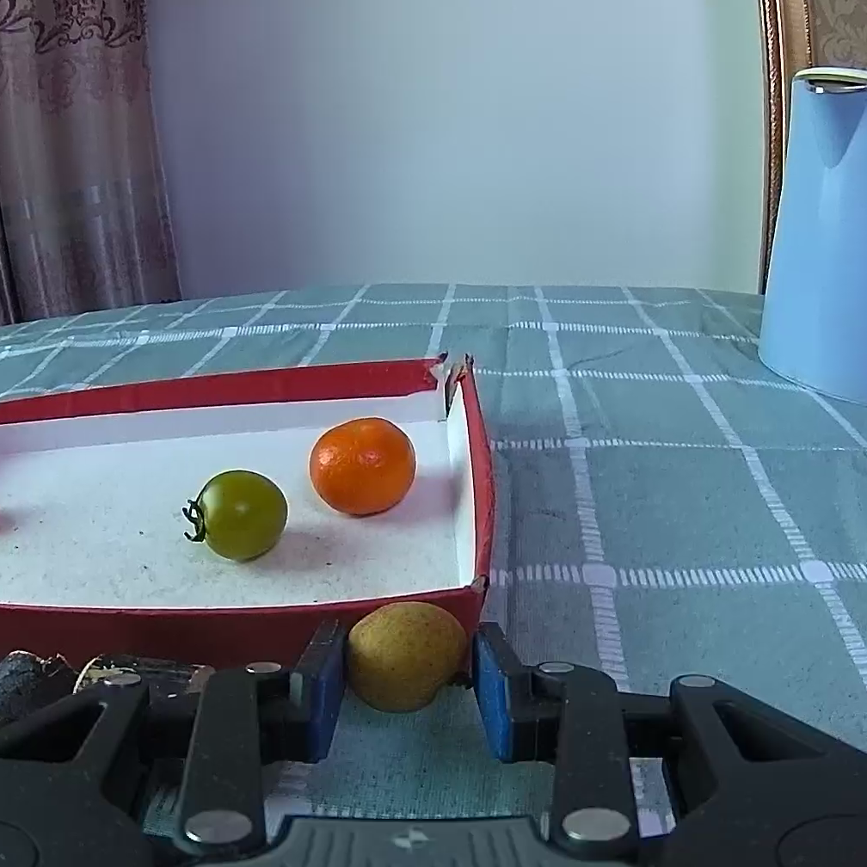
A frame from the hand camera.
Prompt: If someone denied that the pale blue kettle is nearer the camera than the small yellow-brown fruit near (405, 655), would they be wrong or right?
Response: right

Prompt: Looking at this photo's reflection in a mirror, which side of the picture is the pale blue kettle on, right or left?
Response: left

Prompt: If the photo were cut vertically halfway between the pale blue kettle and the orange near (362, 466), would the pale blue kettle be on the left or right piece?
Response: right

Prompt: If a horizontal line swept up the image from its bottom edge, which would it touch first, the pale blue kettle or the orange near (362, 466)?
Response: the orange

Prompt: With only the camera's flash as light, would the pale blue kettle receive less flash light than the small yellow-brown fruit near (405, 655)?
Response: yes

